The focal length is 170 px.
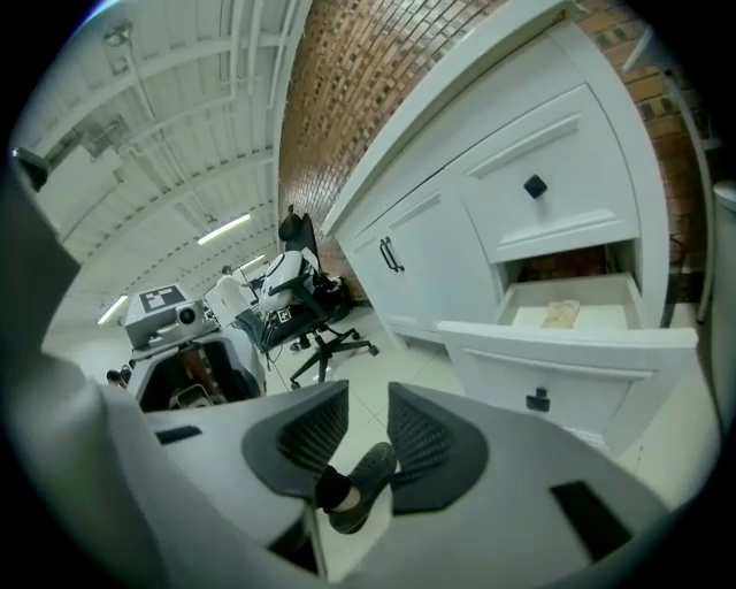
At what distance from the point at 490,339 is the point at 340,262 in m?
1.939

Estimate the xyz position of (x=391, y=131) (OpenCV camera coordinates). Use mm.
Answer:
(48, -325, 275)

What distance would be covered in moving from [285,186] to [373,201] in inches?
95.60

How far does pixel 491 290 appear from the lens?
34.4 cm

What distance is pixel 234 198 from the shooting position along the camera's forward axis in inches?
93.01

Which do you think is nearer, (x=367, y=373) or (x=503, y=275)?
(x=503, y=275)

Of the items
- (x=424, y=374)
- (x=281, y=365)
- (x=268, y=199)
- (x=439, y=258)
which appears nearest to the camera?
(x=439, y=258)

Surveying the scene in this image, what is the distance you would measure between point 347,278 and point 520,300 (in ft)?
6.223

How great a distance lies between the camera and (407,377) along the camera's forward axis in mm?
728

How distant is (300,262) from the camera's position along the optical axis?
0.973 meters

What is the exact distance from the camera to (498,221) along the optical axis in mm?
263

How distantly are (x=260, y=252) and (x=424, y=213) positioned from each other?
484.7 cm

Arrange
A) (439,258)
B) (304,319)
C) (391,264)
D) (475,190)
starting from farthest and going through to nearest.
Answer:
(304,319) > (391,264) > (439,258) > (475,190)

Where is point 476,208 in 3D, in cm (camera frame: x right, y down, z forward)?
(21.0, -16.1, 28.3)

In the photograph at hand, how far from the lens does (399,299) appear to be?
0.675 meters

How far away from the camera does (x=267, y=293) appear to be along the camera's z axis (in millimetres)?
843

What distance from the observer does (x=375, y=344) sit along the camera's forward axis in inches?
45.60

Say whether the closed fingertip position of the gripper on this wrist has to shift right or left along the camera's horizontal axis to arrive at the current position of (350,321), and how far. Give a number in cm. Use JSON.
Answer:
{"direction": "left", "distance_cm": 18.2}

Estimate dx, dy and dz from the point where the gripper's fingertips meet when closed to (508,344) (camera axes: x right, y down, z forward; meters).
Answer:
(0.164, 0.005, 0.051)

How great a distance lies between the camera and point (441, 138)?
0.814ft

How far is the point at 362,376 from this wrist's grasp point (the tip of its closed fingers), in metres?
0.892

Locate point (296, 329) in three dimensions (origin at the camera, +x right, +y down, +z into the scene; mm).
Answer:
(-372, 195, 855)

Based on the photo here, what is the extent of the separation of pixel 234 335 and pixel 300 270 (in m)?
0.851

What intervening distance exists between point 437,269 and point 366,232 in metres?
0.297

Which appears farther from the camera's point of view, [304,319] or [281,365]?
[281,365]

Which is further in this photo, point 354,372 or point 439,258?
point 354,372

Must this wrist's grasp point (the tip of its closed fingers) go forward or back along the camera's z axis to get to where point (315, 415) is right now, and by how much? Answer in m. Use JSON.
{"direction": "back", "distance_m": 0.038}
